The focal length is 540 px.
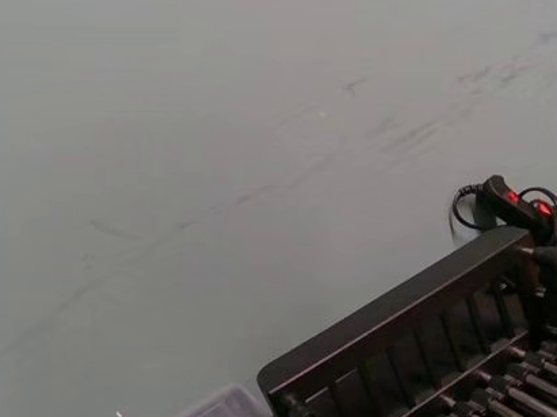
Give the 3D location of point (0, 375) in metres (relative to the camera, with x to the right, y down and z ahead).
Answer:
(-0.205, 0.123, 0.391)

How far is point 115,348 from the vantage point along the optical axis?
417 millimetres

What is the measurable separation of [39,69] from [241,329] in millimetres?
253

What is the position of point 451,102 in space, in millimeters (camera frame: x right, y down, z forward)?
(156, -96, 486)

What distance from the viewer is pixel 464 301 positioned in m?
0.412

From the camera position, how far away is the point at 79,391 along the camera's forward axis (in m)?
0.415

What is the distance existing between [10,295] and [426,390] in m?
0.312

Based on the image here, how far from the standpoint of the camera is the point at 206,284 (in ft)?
1.415

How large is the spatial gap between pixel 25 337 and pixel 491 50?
18.09 inches

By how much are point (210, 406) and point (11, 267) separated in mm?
196

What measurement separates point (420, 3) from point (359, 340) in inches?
11.05

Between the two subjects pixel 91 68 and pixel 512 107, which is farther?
pixel 512 107

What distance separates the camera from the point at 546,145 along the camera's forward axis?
0.544 m

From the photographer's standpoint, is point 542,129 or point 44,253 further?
point 542,129

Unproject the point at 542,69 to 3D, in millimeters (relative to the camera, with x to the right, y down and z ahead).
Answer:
(255, -134, 519)

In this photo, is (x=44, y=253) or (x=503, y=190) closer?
(x=44, y=253)

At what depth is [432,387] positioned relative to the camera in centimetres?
40.4

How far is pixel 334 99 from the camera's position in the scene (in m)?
0.438

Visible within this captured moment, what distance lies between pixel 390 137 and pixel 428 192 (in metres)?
0.069

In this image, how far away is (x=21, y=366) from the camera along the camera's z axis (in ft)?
1.294

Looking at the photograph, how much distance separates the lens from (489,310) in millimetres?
422
